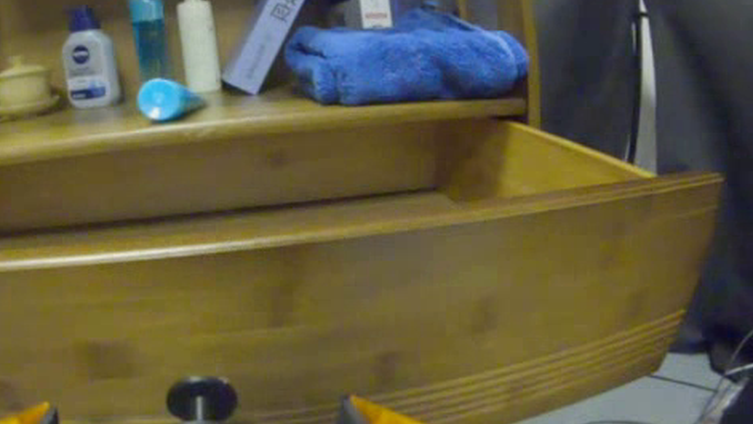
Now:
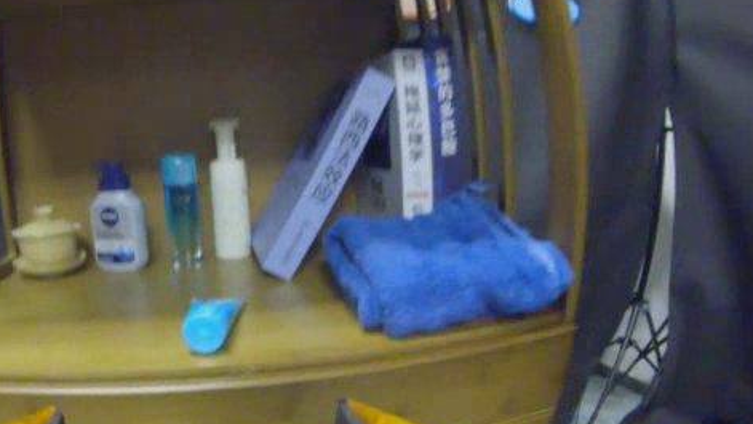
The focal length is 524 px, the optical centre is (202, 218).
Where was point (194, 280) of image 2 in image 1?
hidden
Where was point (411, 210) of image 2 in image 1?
[370, 26]
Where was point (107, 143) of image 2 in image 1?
[78, 4]
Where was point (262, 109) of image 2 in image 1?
out of view
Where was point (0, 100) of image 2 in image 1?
out of view
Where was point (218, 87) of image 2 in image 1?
out of view
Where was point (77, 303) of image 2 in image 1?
[40, 127]
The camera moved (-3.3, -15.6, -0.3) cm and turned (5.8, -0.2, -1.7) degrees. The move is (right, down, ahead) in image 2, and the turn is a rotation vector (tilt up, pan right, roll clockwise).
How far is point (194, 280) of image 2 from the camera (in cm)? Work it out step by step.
Same point in image 1: hidden, so can't triangulate
Depth by eye: about 56.0 cm
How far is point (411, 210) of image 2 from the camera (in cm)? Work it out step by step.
Same point in image 1: (370, 26)
Lens distortion: too large to triangulate
Depth by eye: about 51.6 cm
